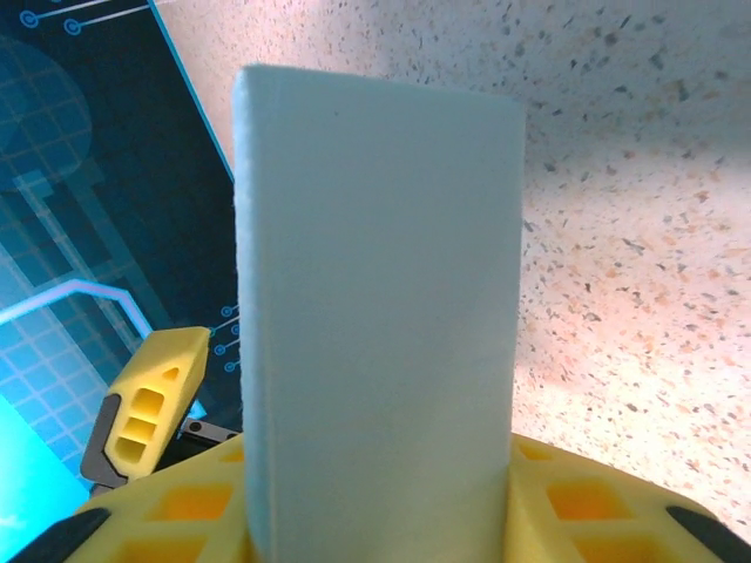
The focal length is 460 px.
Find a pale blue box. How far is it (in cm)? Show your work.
Position in the image: (376, 293)
Endpoints: (241, 314), (516, 314)
Size in pixels = 516 − 241 = 275 px
True size ≈ 4.0 cm
Distance from the camera = focal length × true size / size in pixels = 460 × 4.0 / 275 = 6.7 cm
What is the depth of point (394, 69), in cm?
18.8
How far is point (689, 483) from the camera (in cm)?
15.5
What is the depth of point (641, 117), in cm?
11.0
